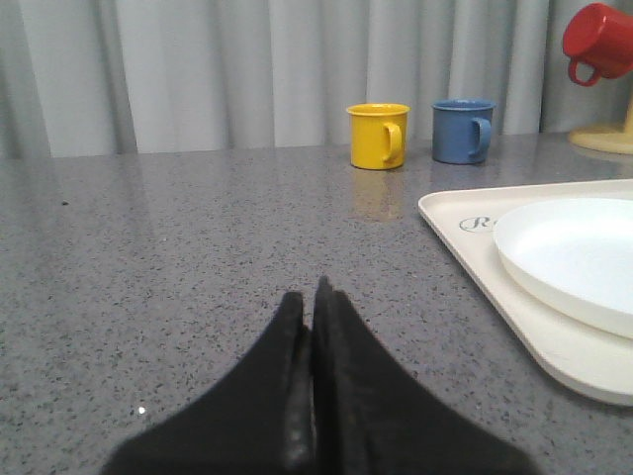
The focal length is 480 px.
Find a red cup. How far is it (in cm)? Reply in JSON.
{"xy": [595, 41], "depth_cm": 58.4}
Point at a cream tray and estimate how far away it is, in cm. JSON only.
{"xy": [450, 212], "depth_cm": 44.2}
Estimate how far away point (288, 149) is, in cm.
71.5
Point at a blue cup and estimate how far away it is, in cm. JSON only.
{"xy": [462, 132], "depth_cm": 58.5}
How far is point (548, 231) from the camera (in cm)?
38.7
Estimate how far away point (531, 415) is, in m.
0.214
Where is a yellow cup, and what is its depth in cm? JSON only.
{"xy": [378, 135], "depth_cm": 57.0}
